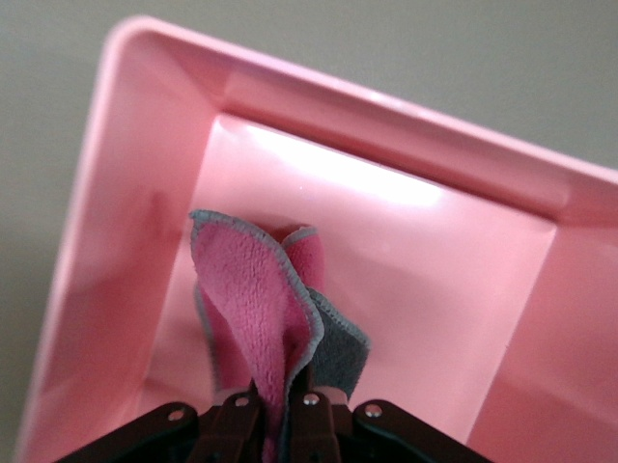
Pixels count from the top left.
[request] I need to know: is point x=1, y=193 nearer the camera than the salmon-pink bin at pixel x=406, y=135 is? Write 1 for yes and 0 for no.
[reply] 0
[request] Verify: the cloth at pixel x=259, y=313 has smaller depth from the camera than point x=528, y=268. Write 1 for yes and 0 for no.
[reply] 1
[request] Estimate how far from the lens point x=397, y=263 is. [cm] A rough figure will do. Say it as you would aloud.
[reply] twenty-four centimetres
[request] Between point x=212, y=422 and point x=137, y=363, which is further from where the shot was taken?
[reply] point x=137, y=363
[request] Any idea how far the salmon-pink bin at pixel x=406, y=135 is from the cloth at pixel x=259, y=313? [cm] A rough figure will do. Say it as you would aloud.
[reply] ten centimetres
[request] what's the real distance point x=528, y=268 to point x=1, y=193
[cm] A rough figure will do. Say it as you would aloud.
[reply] thirty-four centimetres
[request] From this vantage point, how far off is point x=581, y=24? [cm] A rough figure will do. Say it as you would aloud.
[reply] twenty-one centimetres
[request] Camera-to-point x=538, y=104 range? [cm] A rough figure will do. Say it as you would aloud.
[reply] twenty-two centimetres
